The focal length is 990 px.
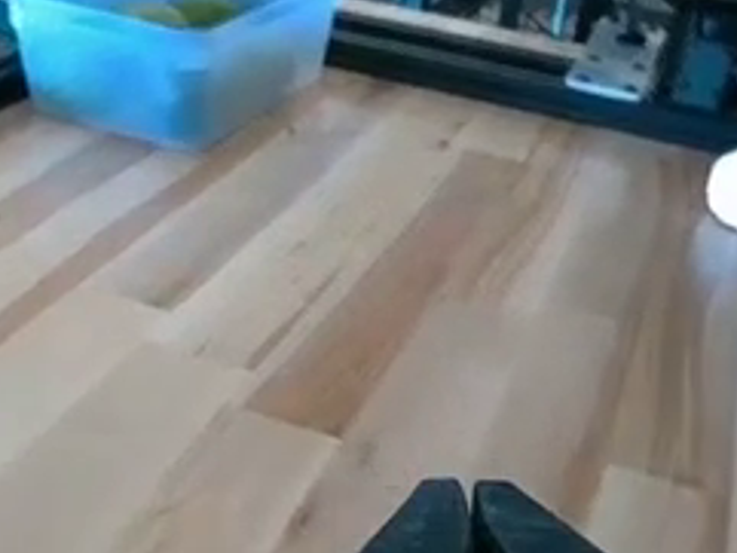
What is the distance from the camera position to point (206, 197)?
1.616 ft

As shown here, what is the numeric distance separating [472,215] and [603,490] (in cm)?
20.8

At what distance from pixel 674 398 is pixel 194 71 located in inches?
11.35

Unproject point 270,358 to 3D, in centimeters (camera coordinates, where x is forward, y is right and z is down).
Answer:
(37.7, -3.7, 3.2)

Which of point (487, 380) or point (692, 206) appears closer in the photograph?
point (487, 380)

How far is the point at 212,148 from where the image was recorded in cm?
54.7

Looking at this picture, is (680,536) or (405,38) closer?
(680,536)

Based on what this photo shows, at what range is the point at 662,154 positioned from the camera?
2.021ft

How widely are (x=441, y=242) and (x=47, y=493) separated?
0.235m

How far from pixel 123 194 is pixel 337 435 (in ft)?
0.672

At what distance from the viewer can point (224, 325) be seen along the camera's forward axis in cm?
39.3

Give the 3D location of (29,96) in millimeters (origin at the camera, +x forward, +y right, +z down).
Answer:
(580, -194, -102)

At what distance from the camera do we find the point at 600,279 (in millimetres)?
461

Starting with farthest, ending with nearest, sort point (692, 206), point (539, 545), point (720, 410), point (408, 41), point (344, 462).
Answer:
point (408, 41) > point (692, 206) > point (720, 410) > point (344, 462) > point (539, 545)

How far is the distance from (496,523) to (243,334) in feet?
1.004

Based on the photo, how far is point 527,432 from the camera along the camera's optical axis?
0.352 metres

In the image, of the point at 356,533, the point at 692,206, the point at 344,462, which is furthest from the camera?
the point at 692,206

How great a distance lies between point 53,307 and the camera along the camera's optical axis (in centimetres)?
39.4

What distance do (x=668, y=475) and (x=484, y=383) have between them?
0.251ft

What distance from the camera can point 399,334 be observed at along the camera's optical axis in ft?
1.319

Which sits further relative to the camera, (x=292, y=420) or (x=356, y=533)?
(x=292, y=420)

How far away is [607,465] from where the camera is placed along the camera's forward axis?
0.341 m

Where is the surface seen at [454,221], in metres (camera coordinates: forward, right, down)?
(0.498, 0.043, -0.027)
